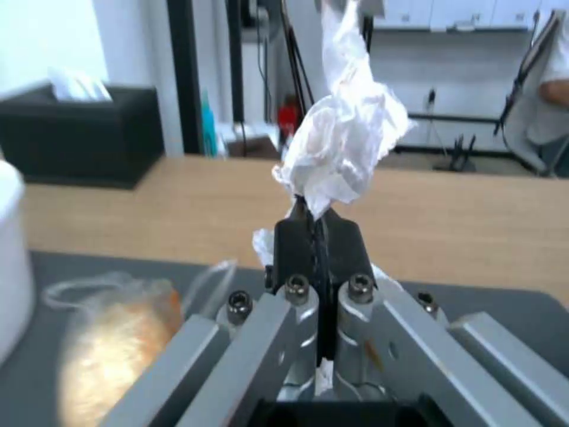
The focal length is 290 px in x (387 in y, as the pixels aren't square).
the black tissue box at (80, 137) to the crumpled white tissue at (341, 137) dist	455 mm
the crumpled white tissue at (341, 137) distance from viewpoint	117 mm
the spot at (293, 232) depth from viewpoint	127 mm
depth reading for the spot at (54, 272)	303 mm
